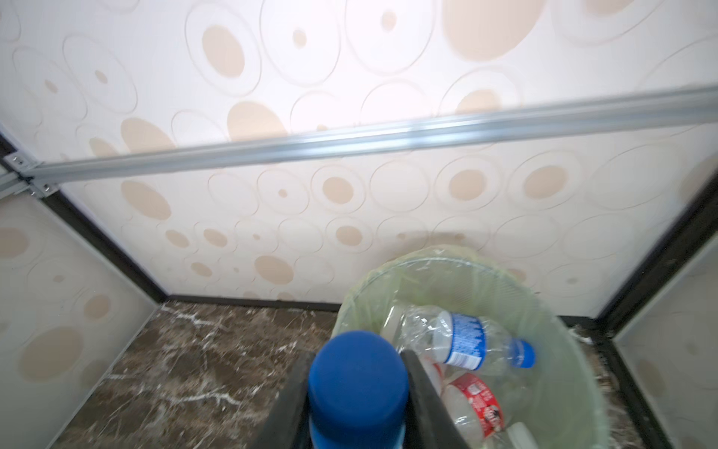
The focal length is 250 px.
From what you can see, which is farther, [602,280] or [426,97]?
[602,280]

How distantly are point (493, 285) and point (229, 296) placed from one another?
737 millimetres

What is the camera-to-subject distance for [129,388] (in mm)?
588

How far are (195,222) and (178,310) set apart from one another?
320 millimetres

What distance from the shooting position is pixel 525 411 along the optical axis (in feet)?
1.021

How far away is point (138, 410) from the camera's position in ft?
1.805

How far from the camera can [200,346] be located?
637 millimetres

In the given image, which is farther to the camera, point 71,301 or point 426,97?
point 71,301

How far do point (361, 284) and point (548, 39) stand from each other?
1.147 feet

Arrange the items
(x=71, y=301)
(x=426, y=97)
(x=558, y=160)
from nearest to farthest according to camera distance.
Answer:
(x=426, y=97), (x=558, y=160), (x=71, y=301)

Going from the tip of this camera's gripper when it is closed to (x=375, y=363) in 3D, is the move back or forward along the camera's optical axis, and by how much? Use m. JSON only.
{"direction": "back", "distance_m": 0.019}

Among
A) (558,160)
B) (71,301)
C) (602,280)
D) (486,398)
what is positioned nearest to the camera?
(486,398)

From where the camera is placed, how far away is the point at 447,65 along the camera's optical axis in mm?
311

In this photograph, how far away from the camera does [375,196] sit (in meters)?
0.461

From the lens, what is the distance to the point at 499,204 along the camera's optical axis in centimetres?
42.7

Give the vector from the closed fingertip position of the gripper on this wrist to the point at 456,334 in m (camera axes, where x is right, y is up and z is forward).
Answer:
(0.115, -0.072, 0.198)

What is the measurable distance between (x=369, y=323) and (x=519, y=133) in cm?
31.0

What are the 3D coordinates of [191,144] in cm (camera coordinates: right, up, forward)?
(-29.8, 12.8, 44.5)

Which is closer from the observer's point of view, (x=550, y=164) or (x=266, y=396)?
(x=550, y=164)

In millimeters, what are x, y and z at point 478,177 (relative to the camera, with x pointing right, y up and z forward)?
(191, 67, 402)

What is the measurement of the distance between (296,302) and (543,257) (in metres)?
0.595

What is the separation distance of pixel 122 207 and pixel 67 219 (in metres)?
0.136

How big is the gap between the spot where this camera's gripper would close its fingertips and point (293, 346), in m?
0.576

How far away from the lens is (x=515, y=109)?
0.322m

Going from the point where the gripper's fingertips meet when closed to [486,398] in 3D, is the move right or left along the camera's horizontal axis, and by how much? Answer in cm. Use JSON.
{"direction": "right", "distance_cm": 14.9}

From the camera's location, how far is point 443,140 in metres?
0.340

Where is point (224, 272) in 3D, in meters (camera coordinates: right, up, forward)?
(-0.373, -0.133, 0.699)
